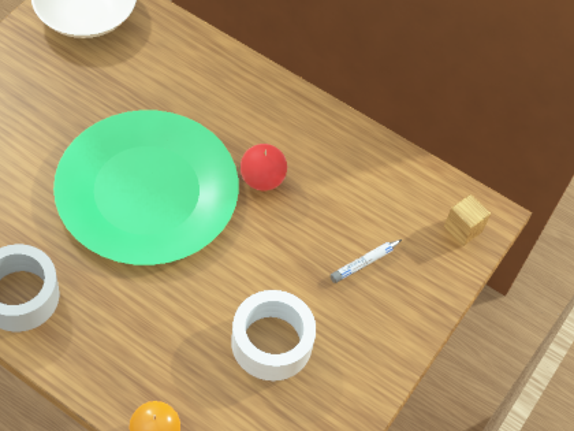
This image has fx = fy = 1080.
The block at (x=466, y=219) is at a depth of 5 feet.
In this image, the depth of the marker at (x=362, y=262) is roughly 5 feet.
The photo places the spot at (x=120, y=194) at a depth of 5 feet.
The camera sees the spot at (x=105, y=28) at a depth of 6 feet.
